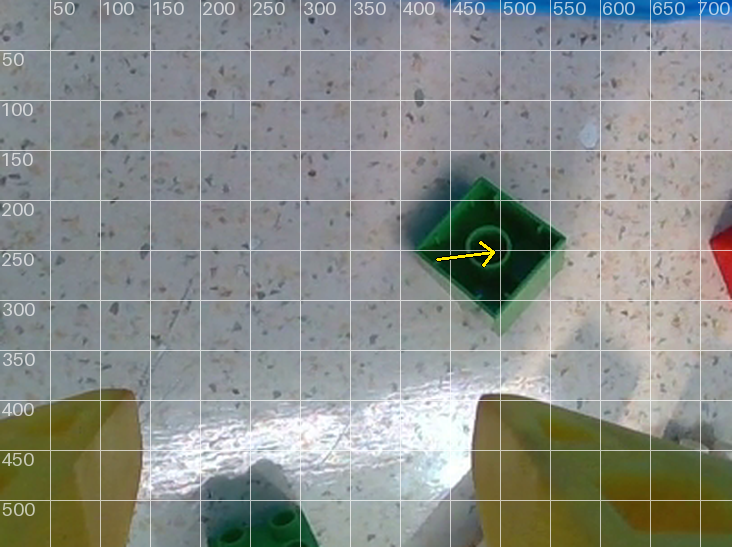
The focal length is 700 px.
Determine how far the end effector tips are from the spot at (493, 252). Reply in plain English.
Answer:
About 13.2 centimetres straight-line.
